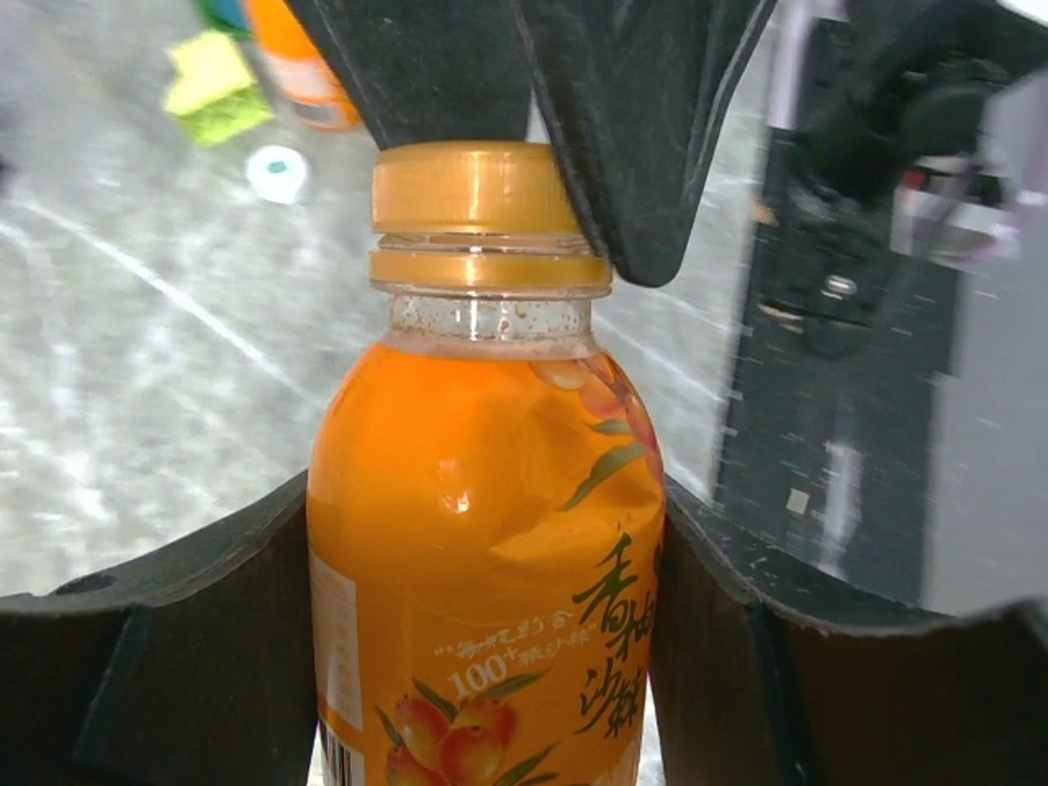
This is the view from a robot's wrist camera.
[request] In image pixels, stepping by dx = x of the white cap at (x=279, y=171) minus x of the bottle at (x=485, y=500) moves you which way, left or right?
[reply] Left
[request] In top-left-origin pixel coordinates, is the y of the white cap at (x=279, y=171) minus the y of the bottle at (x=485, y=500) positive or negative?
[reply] Negative
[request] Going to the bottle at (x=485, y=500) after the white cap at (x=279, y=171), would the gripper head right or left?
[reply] Right
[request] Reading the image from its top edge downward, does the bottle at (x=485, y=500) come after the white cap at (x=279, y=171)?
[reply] Yes
